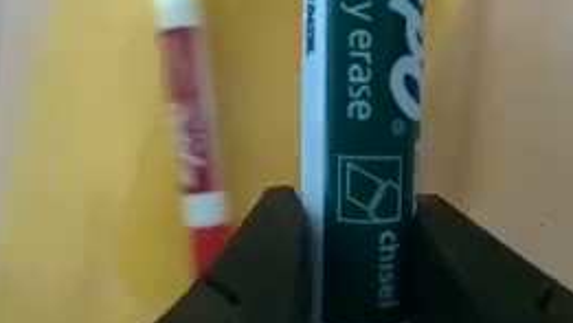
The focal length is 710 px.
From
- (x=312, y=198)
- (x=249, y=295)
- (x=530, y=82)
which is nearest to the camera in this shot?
(x=249, y=295)

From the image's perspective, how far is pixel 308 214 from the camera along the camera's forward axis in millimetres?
94

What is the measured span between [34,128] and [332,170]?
29.0 centimetres

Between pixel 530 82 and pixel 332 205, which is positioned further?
pixel 530 82

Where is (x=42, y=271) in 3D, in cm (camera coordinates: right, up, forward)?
(-9.7, -4.3, 28.9)

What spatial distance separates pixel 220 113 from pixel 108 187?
0.191 ft

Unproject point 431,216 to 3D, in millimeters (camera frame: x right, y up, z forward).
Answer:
(19, -7, 95)

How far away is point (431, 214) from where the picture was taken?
9.6cm

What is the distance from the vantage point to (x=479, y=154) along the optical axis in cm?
29.1

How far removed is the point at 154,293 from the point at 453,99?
155 millimetres

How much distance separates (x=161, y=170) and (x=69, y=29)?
0.081 m

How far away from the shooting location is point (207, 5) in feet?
1.027

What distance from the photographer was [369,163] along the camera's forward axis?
3.52 inches

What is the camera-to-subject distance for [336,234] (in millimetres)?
91

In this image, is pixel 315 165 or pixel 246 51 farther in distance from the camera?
pixel 246 51

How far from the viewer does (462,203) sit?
29.5 centimetres

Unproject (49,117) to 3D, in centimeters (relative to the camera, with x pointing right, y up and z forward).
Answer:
(-11.4, 2.1, 34.2)

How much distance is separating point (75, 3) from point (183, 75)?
0.256 ft

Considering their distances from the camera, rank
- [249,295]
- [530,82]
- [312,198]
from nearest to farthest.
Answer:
[249,295] < [312,198] < [530,82]

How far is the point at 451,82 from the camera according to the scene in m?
0.292

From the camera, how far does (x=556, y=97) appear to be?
0.922 ft
